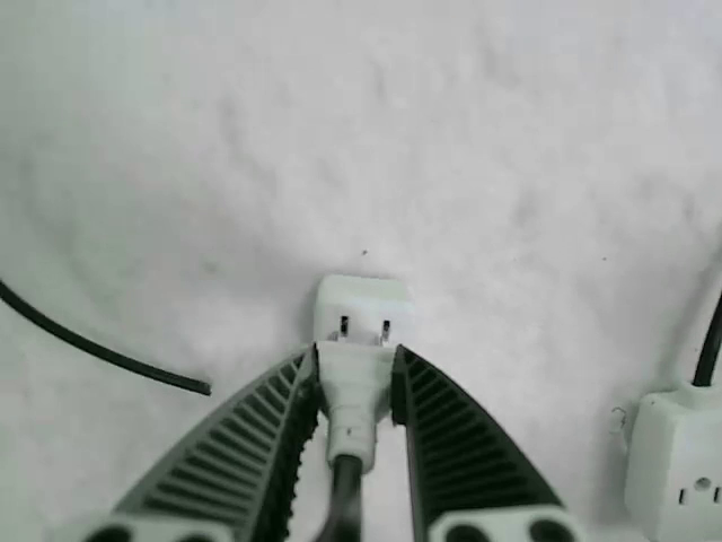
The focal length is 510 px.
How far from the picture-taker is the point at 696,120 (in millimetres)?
147

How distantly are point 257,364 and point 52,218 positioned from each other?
7.9cm

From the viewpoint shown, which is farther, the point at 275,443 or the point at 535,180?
the point at 535,180

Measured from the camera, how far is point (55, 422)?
7.28 inches

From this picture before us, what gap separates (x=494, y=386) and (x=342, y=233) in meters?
0.07

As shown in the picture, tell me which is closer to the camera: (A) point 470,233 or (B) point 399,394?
(B) point 399,394

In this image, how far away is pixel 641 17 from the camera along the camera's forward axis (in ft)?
0.46

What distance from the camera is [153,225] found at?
16.0cm

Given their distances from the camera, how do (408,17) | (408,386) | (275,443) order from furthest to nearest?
(408,17) > (408,386) > (275,443)

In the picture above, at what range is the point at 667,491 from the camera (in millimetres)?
168

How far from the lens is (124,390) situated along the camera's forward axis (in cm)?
18.0

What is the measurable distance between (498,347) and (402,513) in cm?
7.7

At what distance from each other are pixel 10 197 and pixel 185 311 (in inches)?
2.48

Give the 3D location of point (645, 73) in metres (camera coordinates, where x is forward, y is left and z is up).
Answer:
(0.143, -0.080, 0.056)

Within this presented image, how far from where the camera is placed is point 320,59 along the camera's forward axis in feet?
0.47

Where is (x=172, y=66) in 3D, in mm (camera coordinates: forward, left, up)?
(145, 54, 59)

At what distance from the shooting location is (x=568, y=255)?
161 millimetres

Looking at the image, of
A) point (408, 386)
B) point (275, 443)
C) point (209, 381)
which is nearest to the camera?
point (275, 443)

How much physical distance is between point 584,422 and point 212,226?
5.66 inches

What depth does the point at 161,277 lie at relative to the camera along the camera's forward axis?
166mm

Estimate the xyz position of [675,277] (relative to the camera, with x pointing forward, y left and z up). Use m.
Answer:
(0.162, -0.099, -0.001)

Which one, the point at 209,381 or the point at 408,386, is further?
the point at 209,381

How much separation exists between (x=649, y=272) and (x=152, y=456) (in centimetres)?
18.3
